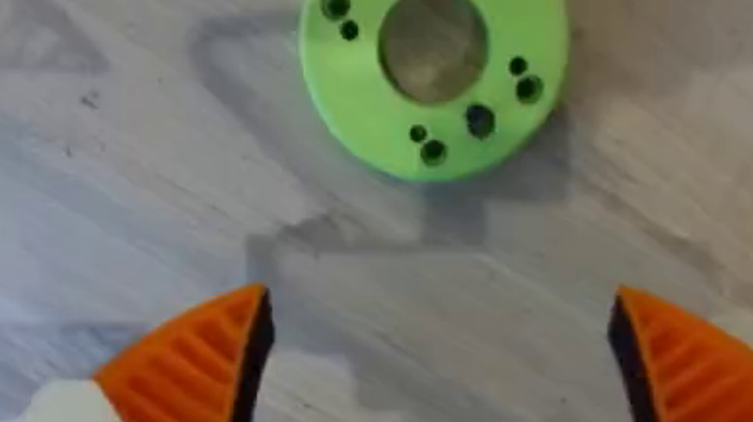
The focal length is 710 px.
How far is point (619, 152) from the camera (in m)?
0.27
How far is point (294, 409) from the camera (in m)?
0.30
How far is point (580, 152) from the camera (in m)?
0.27
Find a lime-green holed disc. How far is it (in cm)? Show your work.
Pixel: (427, 140)
Opposite edges: (304, 67), (565, 67)
Apparent size = 565 - 304 = 261 px
True size ≈ 8.7 cm
Distance = focal length * true size / apparent size = 710 * 8.7 / 261 = 23.7 cm
